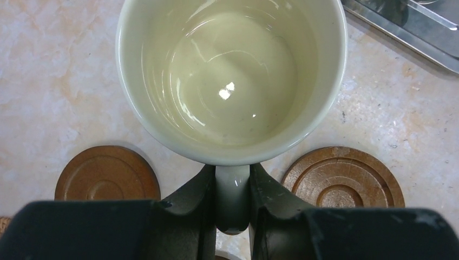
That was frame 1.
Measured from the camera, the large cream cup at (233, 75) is 12.1 centimetres away.
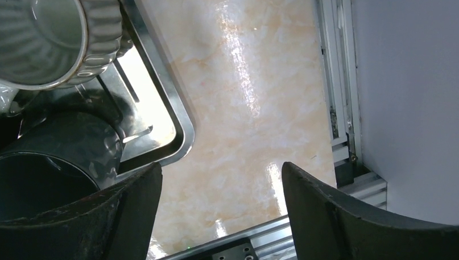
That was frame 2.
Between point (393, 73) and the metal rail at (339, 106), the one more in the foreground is point (393, 73).
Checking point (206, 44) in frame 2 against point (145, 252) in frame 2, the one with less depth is point (145, 252) in frame 2.
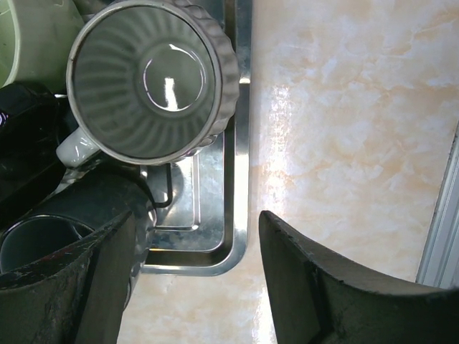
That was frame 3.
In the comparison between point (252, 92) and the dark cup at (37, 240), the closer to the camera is the dark cup at (37, 240).
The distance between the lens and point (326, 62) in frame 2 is 29.5 centimetres.
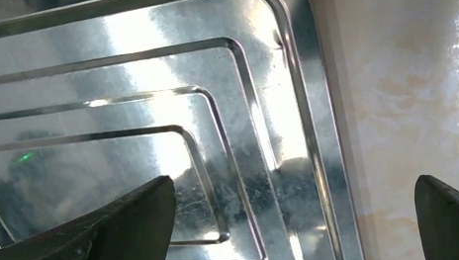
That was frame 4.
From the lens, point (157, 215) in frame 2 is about 32.8 centimetres away.
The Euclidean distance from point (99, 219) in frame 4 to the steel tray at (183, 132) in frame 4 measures 14.7 centimetres.
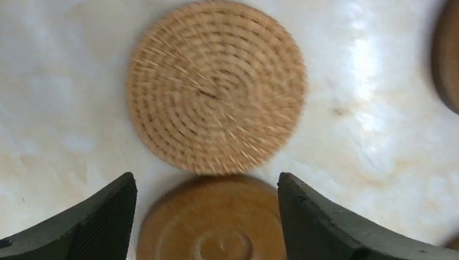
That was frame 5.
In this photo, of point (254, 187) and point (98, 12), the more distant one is point (254, 187).
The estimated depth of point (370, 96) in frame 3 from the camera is 23.9 centimetres.
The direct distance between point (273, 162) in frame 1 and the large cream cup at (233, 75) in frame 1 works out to 12.6 centimetres.
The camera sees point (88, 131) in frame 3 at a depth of 17.2 centimetres.
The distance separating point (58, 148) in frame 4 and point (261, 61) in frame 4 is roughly 15.1 centimetres.
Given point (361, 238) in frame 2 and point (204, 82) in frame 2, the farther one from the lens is point (204, 82) in frame 2.
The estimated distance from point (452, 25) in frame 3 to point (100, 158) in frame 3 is 28.0 centimetres.
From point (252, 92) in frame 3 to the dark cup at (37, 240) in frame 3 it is 18.1 centimetres.
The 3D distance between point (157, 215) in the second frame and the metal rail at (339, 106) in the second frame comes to 28.1 centimetres.
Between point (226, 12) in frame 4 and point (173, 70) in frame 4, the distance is 4.6 centimetres.
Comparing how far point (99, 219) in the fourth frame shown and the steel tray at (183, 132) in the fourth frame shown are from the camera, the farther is the steel tray at (183, 132) in the fourth frame shown.
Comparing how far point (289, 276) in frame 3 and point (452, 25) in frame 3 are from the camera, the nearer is point (289, 276) in frame 3.
